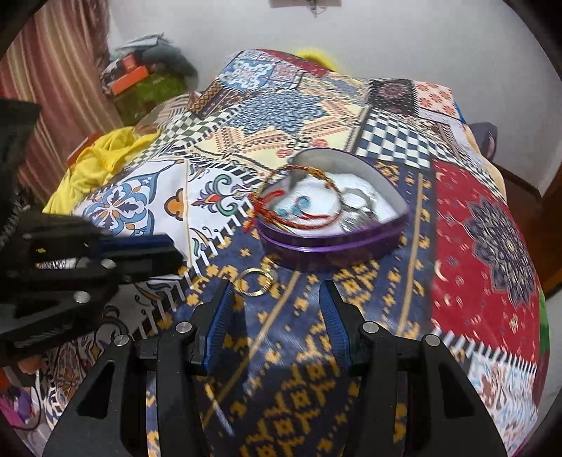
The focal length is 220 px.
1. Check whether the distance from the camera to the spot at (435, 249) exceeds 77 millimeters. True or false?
true
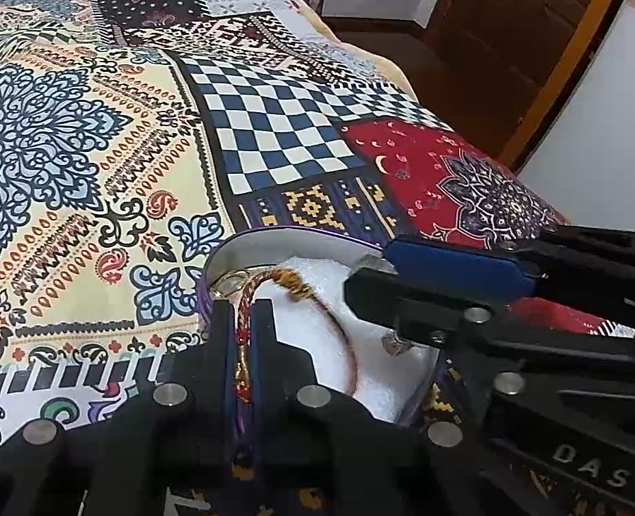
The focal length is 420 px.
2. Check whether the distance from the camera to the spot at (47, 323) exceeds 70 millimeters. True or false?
true
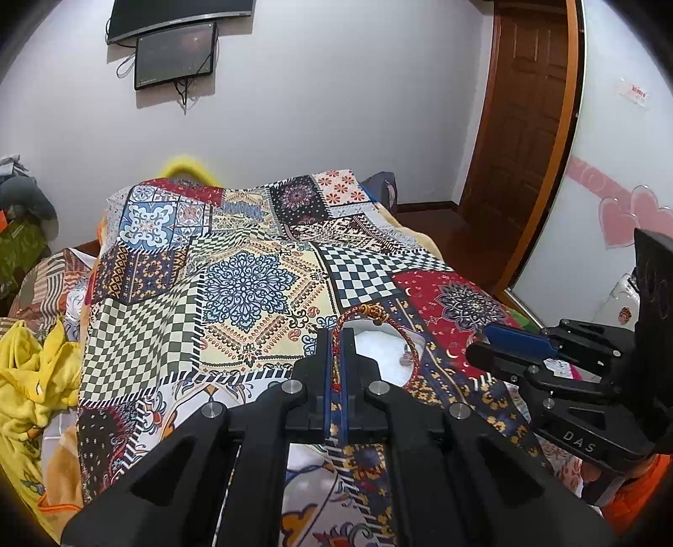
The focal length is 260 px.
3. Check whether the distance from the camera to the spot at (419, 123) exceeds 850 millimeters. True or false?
true
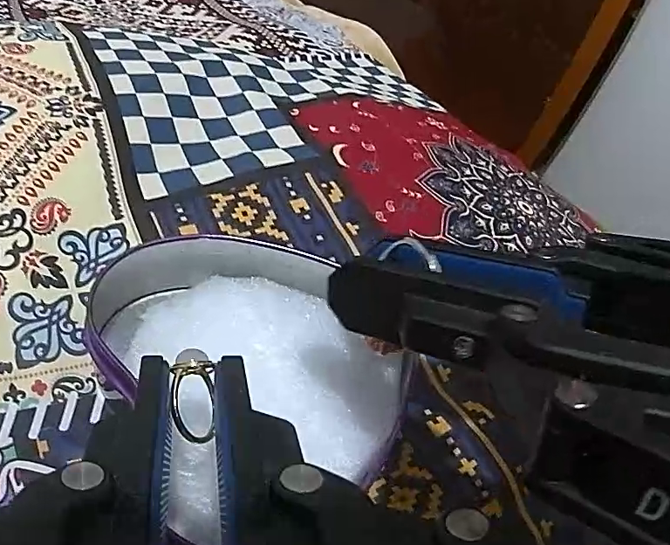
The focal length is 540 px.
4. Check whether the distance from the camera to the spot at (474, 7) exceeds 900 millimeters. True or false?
true
